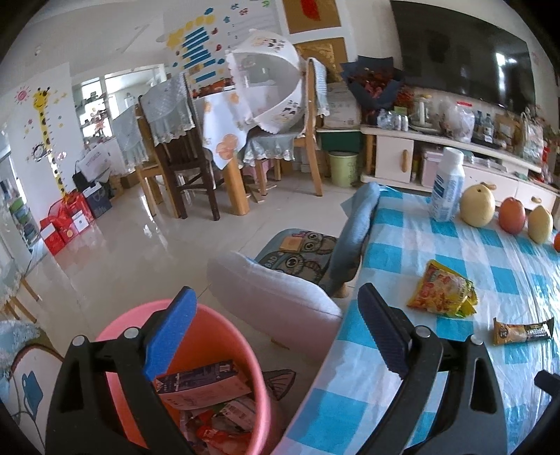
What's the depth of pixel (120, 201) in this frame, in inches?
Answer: 90.5 in.
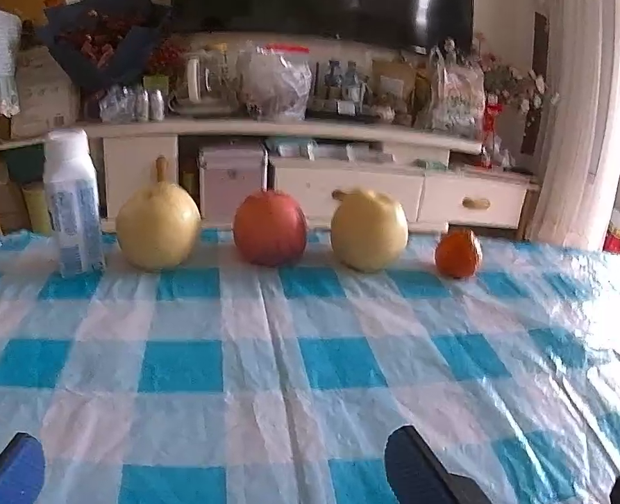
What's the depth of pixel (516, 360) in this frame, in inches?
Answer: 11.9 in.
